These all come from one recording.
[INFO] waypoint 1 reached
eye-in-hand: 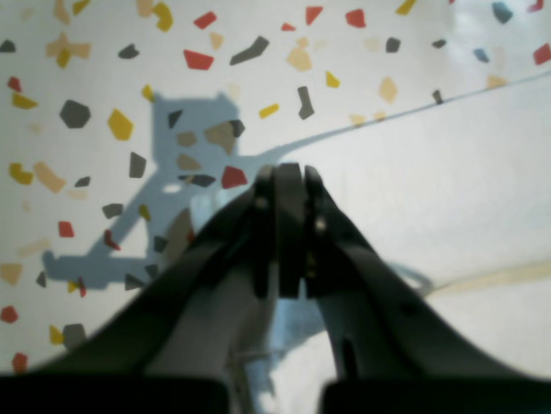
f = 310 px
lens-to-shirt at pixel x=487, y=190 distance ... 13 cm
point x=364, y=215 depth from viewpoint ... 14 cm
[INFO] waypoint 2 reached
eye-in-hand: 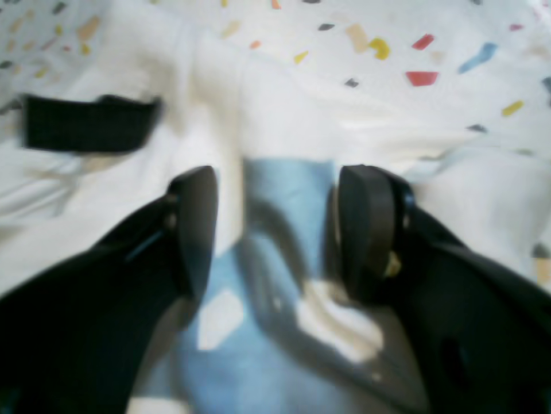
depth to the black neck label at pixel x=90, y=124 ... 16 cm
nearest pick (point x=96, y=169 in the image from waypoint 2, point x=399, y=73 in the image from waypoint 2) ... Point x=399, y=73 in the image from waypoint 2
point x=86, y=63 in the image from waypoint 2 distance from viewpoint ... 19 cm
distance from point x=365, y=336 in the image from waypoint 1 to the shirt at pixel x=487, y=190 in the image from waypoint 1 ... 11 cm
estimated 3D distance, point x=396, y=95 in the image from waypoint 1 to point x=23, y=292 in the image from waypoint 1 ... 20 cm
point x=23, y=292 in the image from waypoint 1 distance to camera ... 16 cm
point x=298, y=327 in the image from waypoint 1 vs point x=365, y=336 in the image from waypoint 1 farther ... Point x=298, y=327 in the image from waypoint 1
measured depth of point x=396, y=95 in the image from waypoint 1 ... 14 cm
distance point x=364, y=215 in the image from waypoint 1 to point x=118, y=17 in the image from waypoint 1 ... 15 cm
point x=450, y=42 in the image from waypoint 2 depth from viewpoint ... 13 cm
